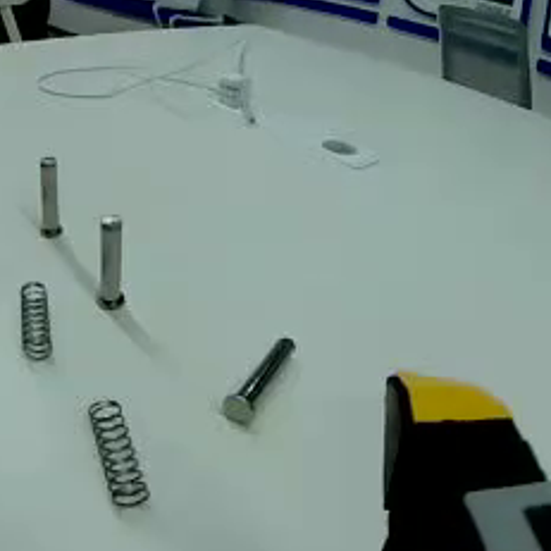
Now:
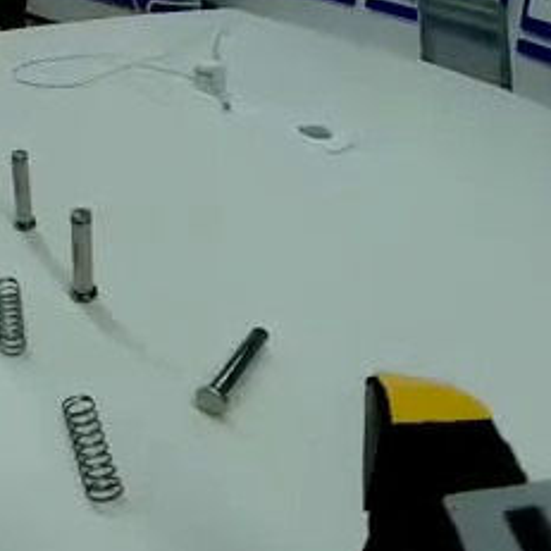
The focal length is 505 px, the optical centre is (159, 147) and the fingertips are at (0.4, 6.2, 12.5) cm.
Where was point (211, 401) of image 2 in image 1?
[237, 409]
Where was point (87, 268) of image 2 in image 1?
[115, 275]
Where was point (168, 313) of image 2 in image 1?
[194, 321]
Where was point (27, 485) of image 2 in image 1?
[48, 489]
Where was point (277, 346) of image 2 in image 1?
[303, 356]
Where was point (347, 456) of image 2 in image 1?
[368, 458]
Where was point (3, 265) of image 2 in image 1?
[30, 271]
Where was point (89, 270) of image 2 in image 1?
[117, 277]
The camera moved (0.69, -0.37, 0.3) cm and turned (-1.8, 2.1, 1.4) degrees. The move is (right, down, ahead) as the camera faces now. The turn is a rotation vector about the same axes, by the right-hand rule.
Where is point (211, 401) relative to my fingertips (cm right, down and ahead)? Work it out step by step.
Same point in image 1: (237, 409)
Lens distortion: too large to triangulate
Depth by eye ≈ 21.1 cm
Right of the camera ≈ 2.4 cm
Down from the camera ≈ 11.7 cm
From the fingertips = (right, down, depth) − fingertips = (2.4, 11.7, 21.1) − (0.4, 6.2, 12.5) = (2.0, 5.5, 8.6) cm
Would the fingertips close on that exact spot? no
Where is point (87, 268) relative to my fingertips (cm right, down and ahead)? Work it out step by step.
Same point in image 1: (115, 275)
Lens distortion: too large to triangulate
Depth by eye ≈ 27.8 cm
Right of the camera ≈ -4.1 cm
Down from the camera ≈ 6.8 cm
From the fingertips = (right, down, depth) − fingertips = (-4.1, 6.8, 27.8) − (0.4, 6.2, 12.5) = (-4.5, 0.6, 15.3) cm
Would the fingertips close on that exact spot? no
